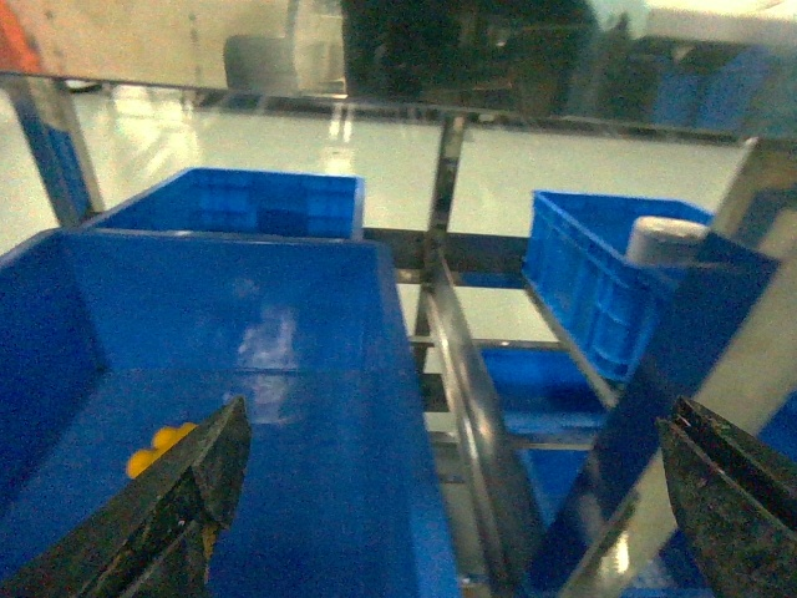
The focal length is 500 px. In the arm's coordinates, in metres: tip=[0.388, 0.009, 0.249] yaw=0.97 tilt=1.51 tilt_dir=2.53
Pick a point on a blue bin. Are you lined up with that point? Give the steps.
Blue bin: pixel (336, 492)
Spot straight below the gripper: below the image
Gap right in the image ≈ -0.051 m
Gap up in the image ≈ 0.219 m
Image right, in the arm's axes = (cos(yaw), sin(yaw)) = (cos(0.97), sin(0.97)) = (0.565, 0.825)
Image up, in the arm's axes = (-sin(yaw), cos(yaw)) = (-0.825, 0.565)
Move = gap right × image right + gap up × image up = -0.051 × (0.565, 0.825) + 0.219 × (-0.825, 0.565) = (-0.209, 0.082) m
New position = tip + move = (0.388, 0.009) + (-0.209, 0.082) = (0.179, 0.091) m
Distance to move = √((-0.209)² + 0.082²) = 0.225 m
Lined up (within 0.02 m)? 0.225 ≥ 0.02, so no
